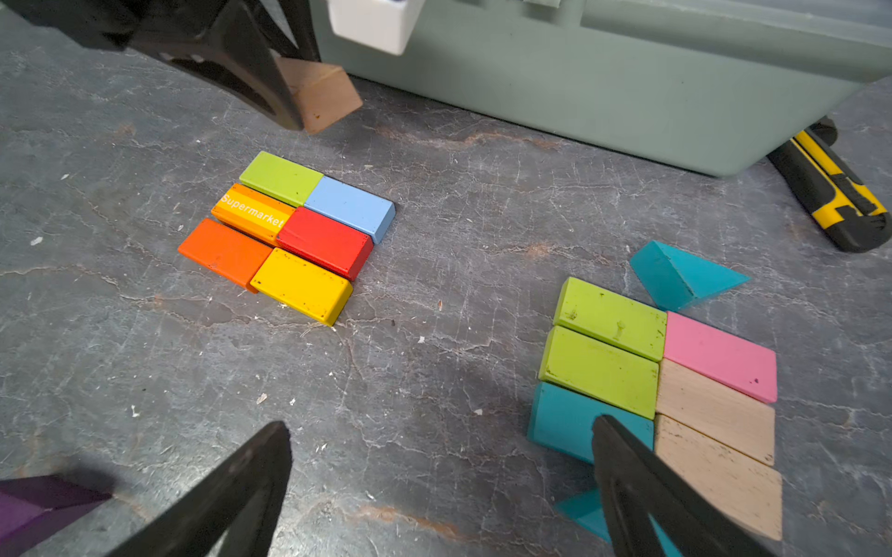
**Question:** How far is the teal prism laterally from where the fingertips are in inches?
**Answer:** right by 2.7 in

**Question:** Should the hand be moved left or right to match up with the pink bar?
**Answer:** right

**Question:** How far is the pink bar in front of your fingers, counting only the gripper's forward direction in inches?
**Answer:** approx. 3.1 in

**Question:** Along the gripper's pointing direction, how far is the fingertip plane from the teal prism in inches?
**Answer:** approx. 2.2 in

